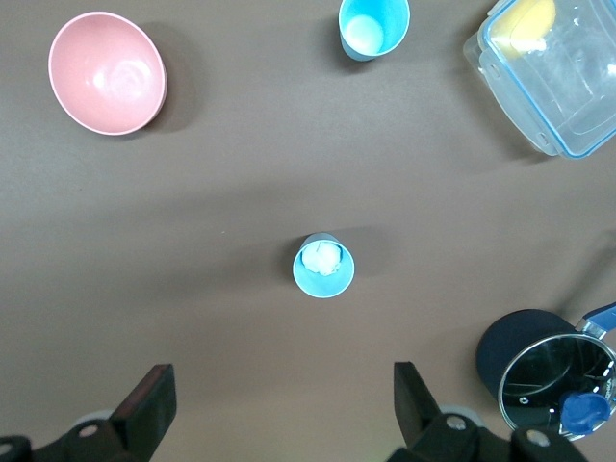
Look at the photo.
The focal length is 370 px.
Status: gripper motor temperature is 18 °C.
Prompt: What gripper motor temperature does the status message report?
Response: 18 °C

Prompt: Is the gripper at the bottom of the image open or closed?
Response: Open

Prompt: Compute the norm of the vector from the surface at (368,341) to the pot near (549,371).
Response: 281 mm

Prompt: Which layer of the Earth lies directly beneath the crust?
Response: The mantle

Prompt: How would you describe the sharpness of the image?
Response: Generally clear and in focus

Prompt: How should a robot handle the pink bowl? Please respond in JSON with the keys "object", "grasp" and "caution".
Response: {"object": "pink bowl", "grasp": "pinch the rim from above", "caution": "use gentle force and keep it level"}

